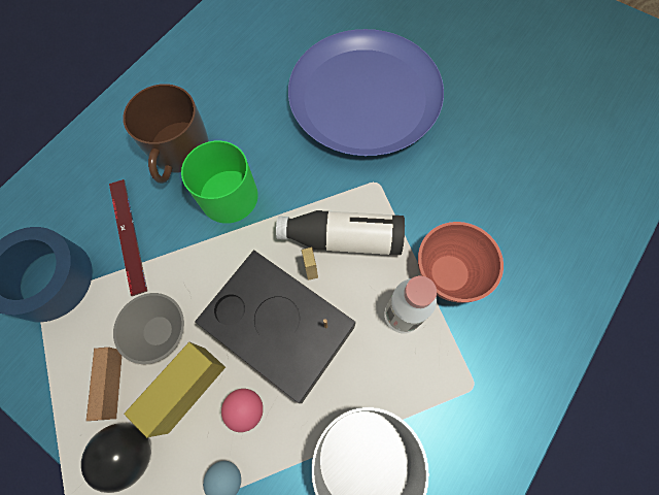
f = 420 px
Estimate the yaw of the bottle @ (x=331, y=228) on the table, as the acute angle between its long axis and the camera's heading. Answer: 83 degrees.
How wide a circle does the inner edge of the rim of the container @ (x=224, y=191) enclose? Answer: 7.9 centimetres.
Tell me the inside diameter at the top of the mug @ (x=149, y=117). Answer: 8.9 centimetres.
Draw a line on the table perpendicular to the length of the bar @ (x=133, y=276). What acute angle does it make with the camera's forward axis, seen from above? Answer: 71 degrees.
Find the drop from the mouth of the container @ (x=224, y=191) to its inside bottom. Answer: 7.1 centimetres.
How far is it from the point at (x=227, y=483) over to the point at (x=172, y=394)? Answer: 10.7 centimetres.
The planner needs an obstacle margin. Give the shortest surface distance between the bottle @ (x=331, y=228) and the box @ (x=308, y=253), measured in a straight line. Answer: 0.9 centimetres.
